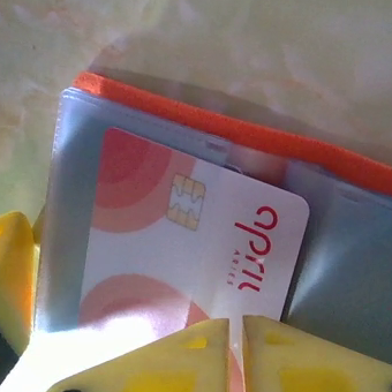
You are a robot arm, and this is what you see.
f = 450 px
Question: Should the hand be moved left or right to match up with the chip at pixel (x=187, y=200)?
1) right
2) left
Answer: 2)

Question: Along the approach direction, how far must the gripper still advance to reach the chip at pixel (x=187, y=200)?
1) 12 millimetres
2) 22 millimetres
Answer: 2)

